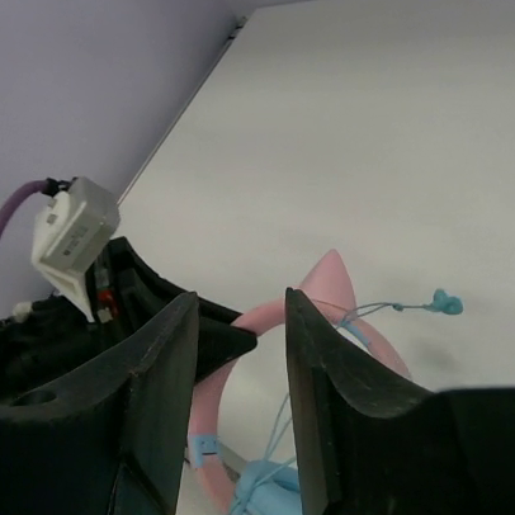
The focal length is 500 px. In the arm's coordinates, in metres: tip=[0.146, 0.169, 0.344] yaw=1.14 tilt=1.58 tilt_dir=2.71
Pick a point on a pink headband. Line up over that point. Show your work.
Pink headband: pixel (327, 284)
Going straight down, the gripper lands at: (476, 514)
Error right in the image ≈ -0.032 m
Error up in the image ≈ 0.114 m
Image right, in the arm's axes = (cos(yaw), sin(yaw)) = (cos(1.14), sin(1.14)) = (0.418, 0.909)
Image up, in the arm's axes = (-sin(yaw), cos(yaw)) = (-0.909, 0.418)
Move = error right × image right + error up × image up = -0.032 × (0.418, 0.909) + 0.114 × (-0.909, 0.418) = (-0.117, 0.019) m
Goal = tip + move = (0.146, 0.169) + (-0.117, 0.019) = (0.029, 0.188) m
Distance to move = √((-0.117)² + 0.019²) = 0.119 m
Lined up before the move (within 0.02 m)? 0.119 ≥ 0.02, so no
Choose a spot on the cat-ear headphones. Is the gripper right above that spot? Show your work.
Cat-ear headphones: pixel (272, 500)
Going straight down, the gripper lands at: (476, 514)
Error right in the image ≈ -0.087 m
Error up in the image ≈ -0.010 m, ignoring height (the point only appears above the landing spot because of the viewpoint)
Image right, in the arm's axes = (cos(yaw), sin(yaw)) = (cos(1.14), sin(1.14)) = (0.418, 0.909)
Image up, in the arm's axes = (-sin(yaw), cos(yaw)) = (-0.909, 0.418)
Move = error right × image right + error up × image up = -0.087 × (0.418, 0.909) + (-0.010) × (-0.909, 0.418) = (-0.027, -0.083) m
Goal = tip + move = (0.146, 0.169) + (-0.027, -0.083) = (0.119, 0.086) m
Distance to move = √((-0.027)² + (-0.083)²) = 0.087 m
Lined up (within 0.02 m)? 0.087 ≥ 0.02, so no
